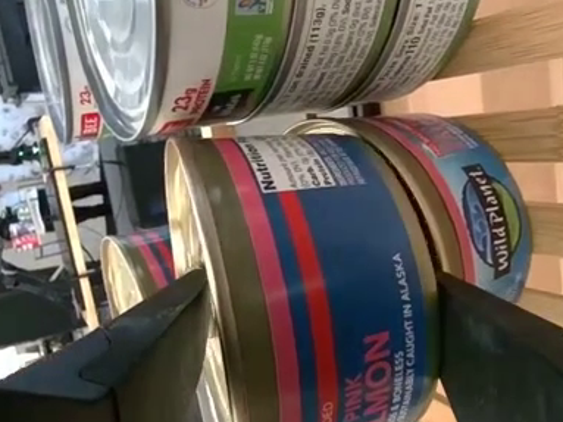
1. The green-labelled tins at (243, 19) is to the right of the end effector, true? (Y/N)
N
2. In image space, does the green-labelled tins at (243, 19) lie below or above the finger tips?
above
